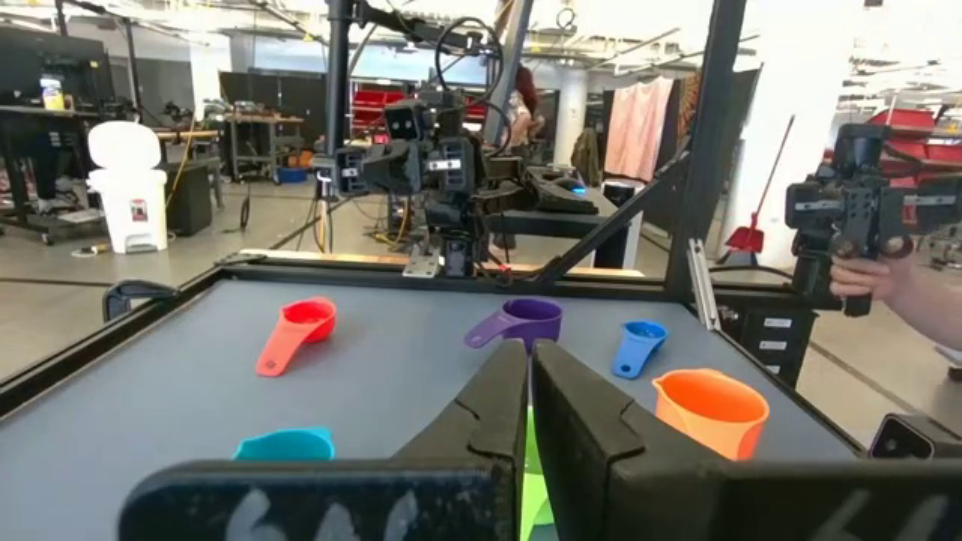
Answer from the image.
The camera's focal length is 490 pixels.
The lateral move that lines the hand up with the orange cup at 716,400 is 0.179 meters right.
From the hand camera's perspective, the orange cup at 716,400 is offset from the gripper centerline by 0.178 meters down.
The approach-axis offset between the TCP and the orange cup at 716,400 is 0.243 meters.
